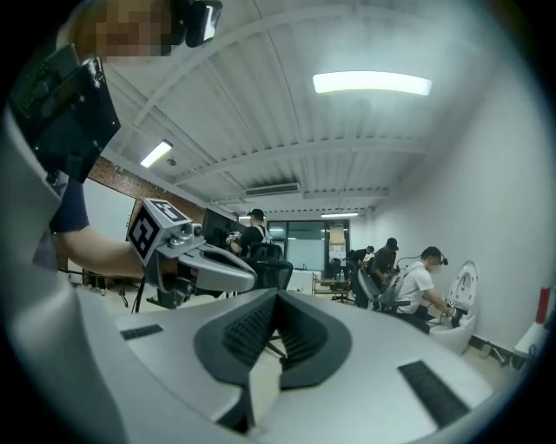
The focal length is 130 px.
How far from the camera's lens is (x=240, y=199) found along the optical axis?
3852 millimetres

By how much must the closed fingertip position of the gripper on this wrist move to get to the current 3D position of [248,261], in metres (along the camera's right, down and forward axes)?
(-0.250, 0.321, 1.015)

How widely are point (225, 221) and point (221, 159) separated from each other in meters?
1.393

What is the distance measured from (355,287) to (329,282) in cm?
114.8

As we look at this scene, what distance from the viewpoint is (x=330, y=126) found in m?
1.629

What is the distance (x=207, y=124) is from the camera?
5.471 feet

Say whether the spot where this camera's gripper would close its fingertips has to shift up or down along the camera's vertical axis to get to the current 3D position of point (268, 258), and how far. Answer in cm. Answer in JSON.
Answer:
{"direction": "down", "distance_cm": 29.4}

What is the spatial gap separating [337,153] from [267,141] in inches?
51.37

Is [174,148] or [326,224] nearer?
[174,148]

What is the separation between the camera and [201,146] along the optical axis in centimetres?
215.0

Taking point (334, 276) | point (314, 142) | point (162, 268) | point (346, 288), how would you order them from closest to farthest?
point (162, 268)
point (314, 142)
point (346, 288)
point (334, 276)

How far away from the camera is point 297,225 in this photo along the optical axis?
204.81 inches

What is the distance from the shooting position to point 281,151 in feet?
6.925

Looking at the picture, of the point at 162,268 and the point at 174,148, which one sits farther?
the point at 174,148

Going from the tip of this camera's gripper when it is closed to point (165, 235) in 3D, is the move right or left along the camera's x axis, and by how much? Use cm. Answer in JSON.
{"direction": "left", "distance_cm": 14.1}

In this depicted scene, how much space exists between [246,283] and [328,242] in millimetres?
5078

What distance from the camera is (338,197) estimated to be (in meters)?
3.411

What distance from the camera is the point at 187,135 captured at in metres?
1.843

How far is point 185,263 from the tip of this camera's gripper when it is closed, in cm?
11.6

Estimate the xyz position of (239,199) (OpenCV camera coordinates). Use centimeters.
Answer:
(-114.5, -60.1, 388.2)

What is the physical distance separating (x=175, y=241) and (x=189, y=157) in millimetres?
3184

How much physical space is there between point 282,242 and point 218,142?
4.170m

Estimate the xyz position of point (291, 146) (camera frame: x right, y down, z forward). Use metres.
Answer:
(0.246, -1.236, 2.053)

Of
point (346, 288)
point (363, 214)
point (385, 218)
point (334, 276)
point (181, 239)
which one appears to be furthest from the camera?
point (363, 214)

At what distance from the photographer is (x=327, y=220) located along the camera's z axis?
4880 millimetres

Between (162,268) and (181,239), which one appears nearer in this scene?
(162,268)

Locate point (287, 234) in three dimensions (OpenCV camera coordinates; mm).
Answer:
(447, 611, 5267)
